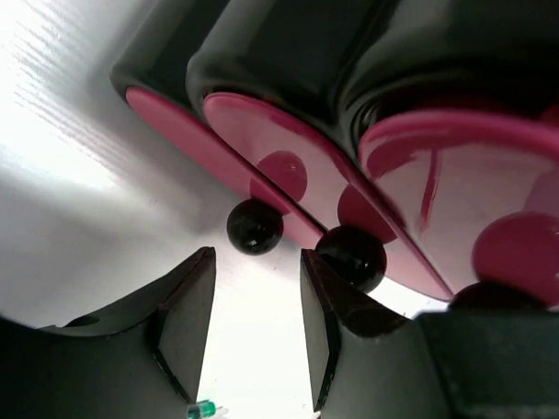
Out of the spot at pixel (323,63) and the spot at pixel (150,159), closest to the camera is the spot at pixel (323,63).
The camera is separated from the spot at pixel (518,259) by 8.5 cm.
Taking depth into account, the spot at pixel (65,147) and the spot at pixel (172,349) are 11.0 cm apart.
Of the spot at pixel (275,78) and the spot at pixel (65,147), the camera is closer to the spot at pixel (275,78).
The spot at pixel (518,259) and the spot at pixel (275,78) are 7.0 cm apart.
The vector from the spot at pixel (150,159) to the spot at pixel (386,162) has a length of 13.7 cm.
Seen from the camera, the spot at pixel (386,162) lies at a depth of 7.4 cm.
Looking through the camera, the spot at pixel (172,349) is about 8.8 cm away.
